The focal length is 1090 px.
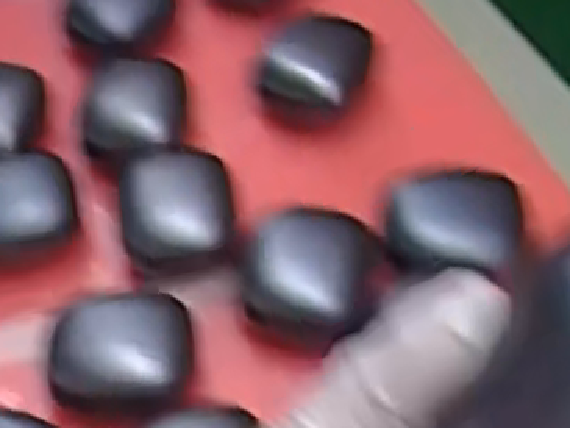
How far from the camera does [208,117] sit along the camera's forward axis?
504 millimetres

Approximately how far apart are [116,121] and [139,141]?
0.01 m

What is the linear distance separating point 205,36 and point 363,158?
0.10 metres

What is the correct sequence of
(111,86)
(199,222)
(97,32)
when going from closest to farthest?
(199,222), (111,86), (97,32)

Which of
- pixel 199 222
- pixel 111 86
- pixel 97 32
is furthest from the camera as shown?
pixel 97 32

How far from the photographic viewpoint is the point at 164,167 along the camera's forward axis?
45.2 cm

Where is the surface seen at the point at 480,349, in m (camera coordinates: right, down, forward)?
(0.036, 0.026, 0.209)

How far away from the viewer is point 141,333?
0.39m

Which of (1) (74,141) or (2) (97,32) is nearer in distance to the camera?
(1) (74,141)

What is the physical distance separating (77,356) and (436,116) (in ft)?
0.63

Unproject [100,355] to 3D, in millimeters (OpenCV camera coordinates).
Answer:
(-65, 49, 377)

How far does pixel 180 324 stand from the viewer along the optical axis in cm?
40.0

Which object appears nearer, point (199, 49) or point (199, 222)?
point (199, 222)

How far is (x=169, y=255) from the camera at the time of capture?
0.44 meters

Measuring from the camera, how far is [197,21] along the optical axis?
0.54 meters

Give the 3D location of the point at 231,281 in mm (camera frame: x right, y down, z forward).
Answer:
(-22, 27, 438)

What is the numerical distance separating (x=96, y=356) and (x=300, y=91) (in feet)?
0.55

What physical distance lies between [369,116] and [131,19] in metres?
0.13

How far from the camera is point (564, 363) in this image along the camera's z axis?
0.650ft

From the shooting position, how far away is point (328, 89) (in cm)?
48.5

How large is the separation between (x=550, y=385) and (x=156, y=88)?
1.028ft

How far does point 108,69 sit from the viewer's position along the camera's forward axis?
0.51m
